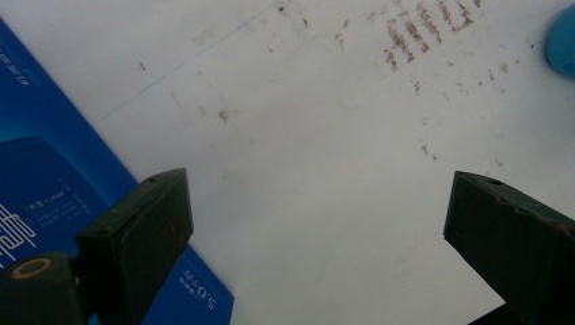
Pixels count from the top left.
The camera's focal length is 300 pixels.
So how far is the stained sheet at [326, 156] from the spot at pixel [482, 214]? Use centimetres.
14.6 centimetres
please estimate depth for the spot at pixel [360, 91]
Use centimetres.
21.3 centimetres
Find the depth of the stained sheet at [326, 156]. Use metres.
0.222 metres
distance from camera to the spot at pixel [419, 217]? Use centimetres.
24.0 centimetres
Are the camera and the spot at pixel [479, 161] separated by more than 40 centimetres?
no
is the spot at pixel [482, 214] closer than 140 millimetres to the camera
yes
